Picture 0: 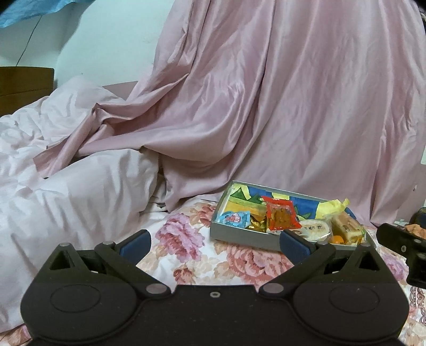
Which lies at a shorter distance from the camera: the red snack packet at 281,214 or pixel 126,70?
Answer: The red snack packet at 281,214
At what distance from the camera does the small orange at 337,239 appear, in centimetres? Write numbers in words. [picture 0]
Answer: Thirty-two centimetres
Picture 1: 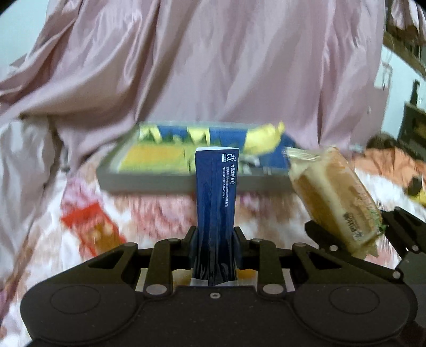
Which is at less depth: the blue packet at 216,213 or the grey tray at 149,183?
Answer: The blue packet
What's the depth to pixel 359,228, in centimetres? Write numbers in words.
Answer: Twelve centimetres
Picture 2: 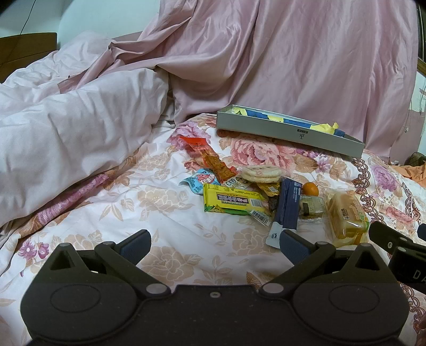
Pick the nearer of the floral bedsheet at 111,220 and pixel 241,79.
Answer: The floral bedsheet at 111,220
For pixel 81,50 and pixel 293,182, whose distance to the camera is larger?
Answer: Pixel 81,50
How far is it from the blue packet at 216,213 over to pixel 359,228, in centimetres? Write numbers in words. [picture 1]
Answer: Eleven centimetres
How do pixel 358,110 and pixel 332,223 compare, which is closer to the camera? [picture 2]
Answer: Pixel 332,223
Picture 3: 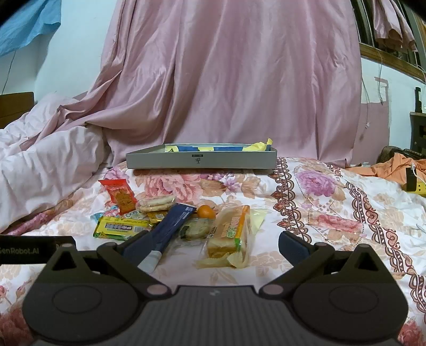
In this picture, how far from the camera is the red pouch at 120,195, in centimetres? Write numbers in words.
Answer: Forty-one centimetres
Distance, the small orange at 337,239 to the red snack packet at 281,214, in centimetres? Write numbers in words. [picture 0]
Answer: Thirteen centimetres
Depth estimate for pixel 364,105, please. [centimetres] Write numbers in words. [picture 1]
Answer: Fifty-three centimetres
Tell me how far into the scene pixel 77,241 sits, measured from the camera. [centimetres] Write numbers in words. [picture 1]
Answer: Twenty-five centimetres
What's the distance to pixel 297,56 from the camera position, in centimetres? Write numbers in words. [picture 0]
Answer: Fifty-four centimetres
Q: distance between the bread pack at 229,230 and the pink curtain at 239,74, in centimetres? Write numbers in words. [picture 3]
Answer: Sixty centimetres
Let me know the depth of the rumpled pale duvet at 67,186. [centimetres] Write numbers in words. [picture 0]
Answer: Twenty-three centimetres
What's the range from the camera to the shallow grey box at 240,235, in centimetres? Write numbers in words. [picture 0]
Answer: Thirty-four centimetres
